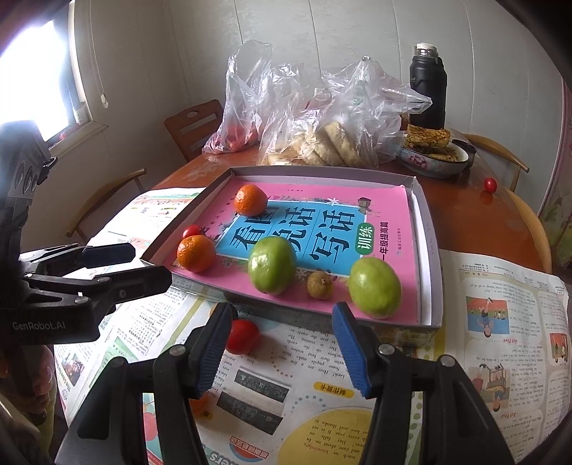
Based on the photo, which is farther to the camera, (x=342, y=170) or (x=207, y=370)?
(x=342, y=170)

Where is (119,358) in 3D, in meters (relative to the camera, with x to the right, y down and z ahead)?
(-0.067, 0.044, 0.062)

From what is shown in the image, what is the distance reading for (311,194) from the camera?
0.307m

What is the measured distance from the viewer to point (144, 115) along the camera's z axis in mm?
856

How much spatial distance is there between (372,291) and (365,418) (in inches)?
3.81

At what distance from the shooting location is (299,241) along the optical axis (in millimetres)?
240

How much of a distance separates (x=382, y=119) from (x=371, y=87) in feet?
0.209

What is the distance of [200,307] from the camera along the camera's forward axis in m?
0.209

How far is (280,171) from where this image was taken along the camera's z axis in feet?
1.101

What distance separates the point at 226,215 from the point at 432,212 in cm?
30.1

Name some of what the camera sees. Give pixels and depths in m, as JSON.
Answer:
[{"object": "loose tomato", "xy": [243, 336], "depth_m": 0.157}]

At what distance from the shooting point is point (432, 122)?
0.377m

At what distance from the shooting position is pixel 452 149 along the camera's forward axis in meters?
0.339

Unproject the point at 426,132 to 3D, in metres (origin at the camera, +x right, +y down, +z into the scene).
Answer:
(0.297, -0.245, 0.336)

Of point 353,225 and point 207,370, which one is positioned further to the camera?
point 353,225

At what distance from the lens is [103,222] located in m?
0.790

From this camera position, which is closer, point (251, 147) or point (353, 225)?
point (353, 225)

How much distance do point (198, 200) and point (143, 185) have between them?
3.173 feet
